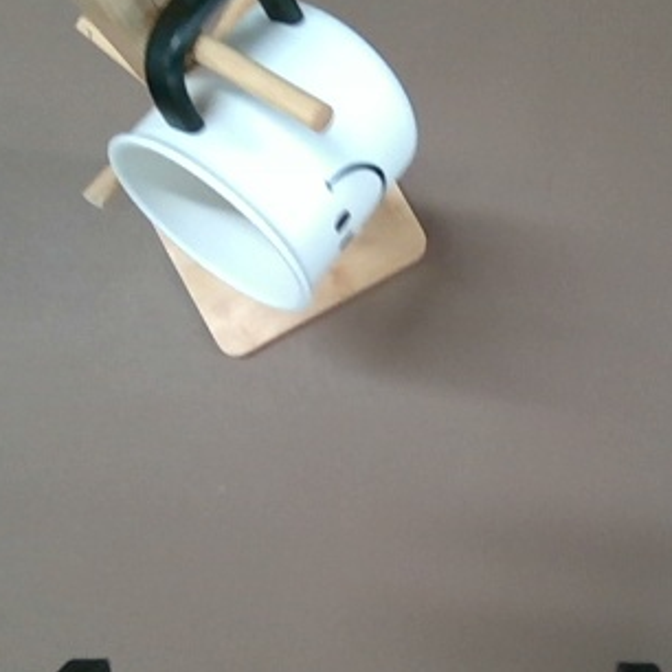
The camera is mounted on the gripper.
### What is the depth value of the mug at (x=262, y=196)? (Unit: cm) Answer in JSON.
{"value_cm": 29.6}

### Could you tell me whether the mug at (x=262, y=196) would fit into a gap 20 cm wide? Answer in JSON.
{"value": true}

